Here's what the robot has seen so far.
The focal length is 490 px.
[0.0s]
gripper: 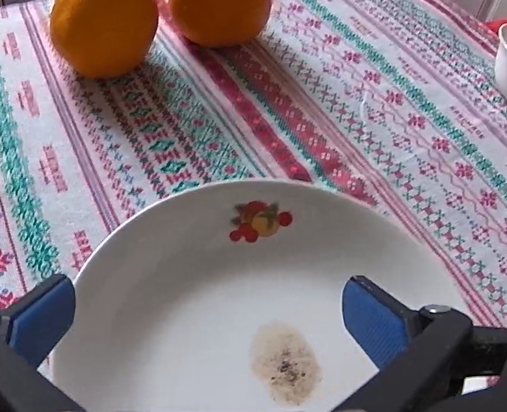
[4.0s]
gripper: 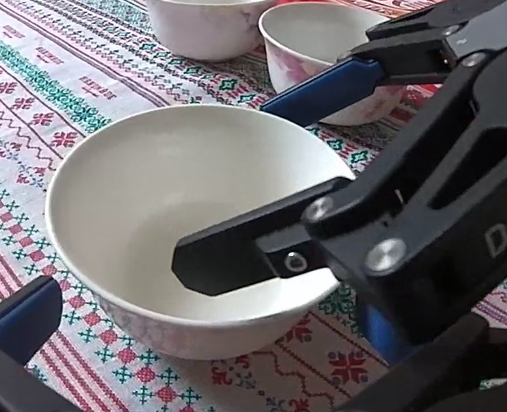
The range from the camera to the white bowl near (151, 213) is 18.8 centimetres.
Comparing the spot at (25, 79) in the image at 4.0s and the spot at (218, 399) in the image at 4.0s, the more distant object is the spot at (25, 79) in the image at 4.0s.
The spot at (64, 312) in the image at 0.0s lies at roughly 12.7 centimetres from the camera.
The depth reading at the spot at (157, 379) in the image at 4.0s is 17.0 centimetres.
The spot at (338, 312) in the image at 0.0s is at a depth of 23.2 centimetres.
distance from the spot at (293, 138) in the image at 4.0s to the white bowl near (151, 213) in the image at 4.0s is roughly 6.4 centimetres
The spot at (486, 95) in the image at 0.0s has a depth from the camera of 41.3 centimetres.
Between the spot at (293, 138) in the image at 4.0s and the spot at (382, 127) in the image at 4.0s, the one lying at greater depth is the spot at (382, 127) in the image at 4.0s.
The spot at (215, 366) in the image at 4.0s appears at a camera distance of 17.8 centimetres.
